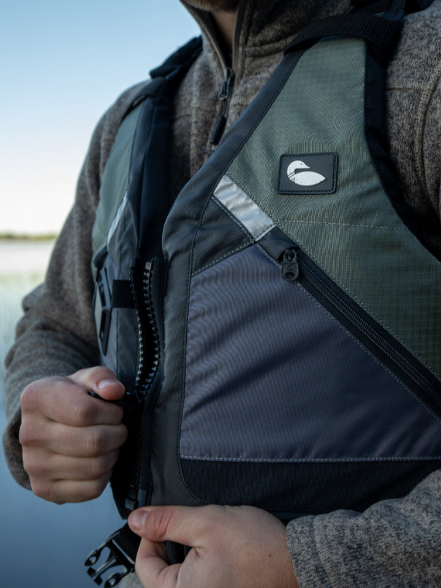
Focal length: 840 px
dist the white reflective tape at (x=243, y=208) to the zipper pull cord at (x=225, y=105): 0.173 m
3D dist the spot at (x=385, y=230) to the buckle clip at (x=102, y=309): 0.292 m
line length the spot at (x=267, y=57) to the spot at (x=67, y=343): 0.359 m
